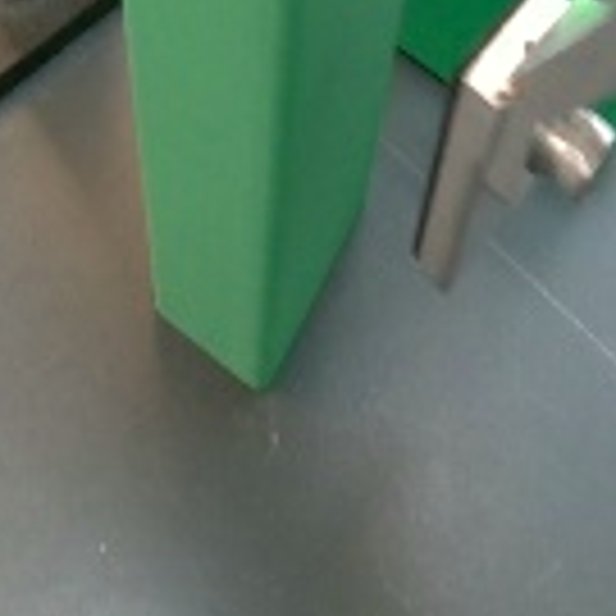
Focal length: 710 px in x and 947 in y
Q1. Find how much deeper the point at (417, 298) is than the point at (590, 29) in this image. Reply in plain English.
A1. The range offset of the point at (417, 298) beyond the point at (590, 29) is 10.3 cm.

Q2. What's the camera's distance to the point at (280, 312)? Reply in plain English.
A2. The z-distance from the camera to the point at (280, 312) is 16.3 cm.

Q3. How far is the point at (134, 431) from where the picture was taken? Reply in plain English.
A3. The depth of the point at (134, 431) is 17.4 cm.

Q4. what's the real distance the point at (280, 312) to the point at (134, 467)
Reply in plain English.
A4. The straight-line distance between the point at (280, 312) and the point at (134, 467) is 4.5 cm.

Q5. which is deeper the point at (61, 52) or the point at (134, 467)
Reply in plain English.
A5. Ranking the point at (61, 52) and the point at (134, 467) by depth, the farther comes out as the point at (61, 52).

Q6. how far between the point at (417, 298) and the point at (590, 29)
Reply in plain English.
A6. The 3D distance between the point at (417, 298) and the point at (590, 29) comes to 10.6 cm.

